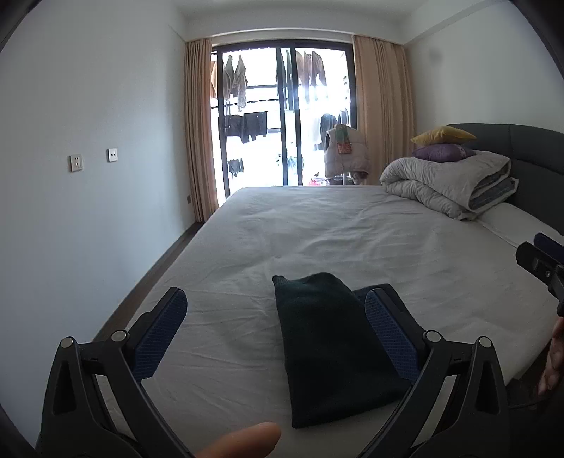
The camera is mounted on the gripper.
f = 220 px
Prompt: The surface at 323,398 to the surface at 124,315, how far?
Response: 53.2 inches

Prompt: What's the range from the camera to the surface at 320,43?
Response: 78.8 inches

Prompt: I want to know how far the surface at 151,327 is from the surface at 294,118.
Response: 107.7 inches

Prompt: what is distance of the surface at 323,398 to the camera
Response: 8.4 inches

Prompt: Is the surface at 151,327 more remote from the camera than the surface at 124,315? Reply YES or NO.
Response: NO

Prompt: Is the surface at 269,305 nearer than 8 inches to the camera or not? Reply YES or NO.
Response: NO

